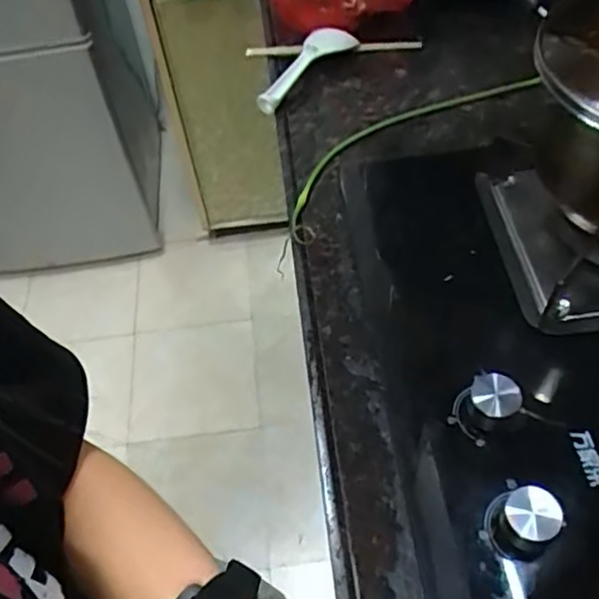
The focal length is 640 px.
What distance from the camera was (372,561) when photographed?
18.33 inches

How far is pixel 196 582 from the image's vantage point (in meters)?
0.310

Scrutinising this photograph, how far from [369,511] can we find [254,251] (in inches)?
43.59

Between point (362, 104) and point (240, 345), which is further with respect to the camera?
point (240, 345)

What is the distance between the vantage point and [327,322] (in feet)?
1.895

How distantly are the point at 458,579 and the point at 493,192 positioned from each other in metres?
0.354

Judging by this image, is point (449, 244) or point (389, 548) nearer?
point (389, 548)

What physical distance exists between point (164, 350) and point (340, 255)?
34.37 inches

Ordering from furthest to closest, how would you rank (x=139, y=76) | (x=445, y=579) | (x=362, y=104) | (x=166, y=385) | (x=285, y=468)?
(x=139, y=76) > (x=166, y=385) > (x=285, y=468) > (x=362, y=104) > (x=445, y=579)

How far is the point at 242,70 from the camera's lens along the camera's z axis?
1.237 meters

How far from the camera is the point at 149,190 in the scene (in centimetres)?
160.0

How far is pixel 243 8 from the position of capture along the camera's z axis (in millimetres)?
1171

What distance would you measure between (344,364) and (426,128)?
29.1cm

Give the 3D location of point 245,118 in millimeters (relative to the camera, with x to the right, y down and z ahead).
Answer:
(-111, -370, 1303)

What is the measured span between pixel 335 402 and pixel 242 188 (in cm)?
104.1

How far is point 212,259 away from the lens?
159.9 cm

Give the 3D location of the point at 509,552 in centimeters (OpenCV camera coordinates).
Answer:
(15.1, 18.2, 45.7)

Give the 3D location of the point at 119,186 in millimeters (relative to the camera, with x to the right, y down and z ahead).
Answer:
(-389, -243, 1373)

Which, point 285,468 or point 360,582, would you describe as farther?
point 285,468

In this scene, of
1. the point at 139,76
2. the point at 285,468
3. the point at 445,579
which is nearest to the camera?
the point at 445,579

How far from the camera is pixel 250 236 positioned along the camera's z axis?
60.86 inches

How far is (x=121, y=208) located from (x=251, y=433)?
563mm

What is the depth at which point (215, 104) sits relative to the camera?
52.34 inches
